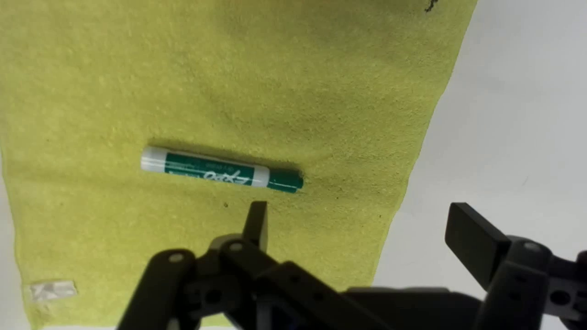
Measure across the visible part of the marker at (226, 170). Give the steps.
Real span ≈ 12.3 cm
Edge pixels: (141, 157), (303, 182)
Apparent span = √((303 - 141)² + (182 - 157)²) = 164 px
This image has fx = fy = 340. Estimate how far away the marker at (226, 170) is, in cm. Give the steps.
Depth = focal length × real span / apparent span = 340 × 12.3 / 164 = 25.5 cm
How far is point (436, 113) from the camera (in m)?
0.27
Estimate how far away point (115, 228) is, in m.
0.28
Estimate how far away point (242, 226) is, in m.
0.29
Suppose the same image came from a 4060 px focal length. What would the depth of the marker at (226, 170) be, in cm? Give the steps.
Depth = focal length × real span / apparent span = 4060 × 12.3 / 164 = 304.5 cm
